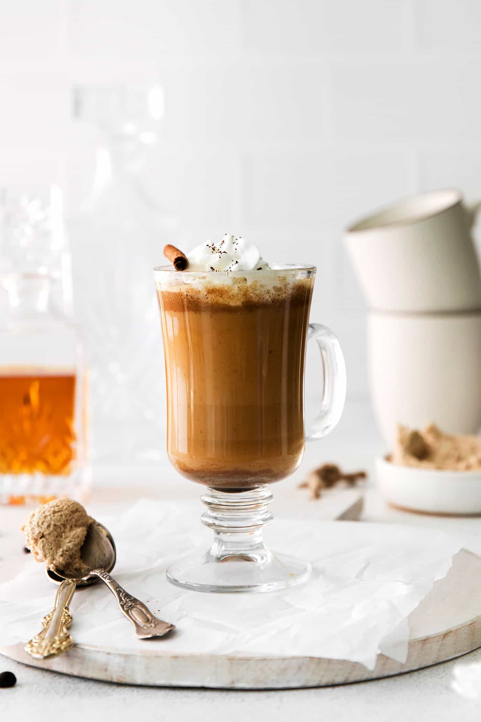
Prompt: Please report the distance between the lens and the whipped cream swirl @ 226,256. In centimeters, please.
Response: Maybe 63.5 cm.

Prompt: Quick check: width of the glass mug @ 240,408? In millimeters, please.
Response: 81 mm

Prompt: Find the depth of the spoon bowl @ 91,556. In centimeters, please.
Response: Approximately 64.8 cm.

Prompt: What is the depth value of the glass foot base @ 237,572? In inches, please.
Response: The camera is 25.5 in from the glass foot base @ 237,572.

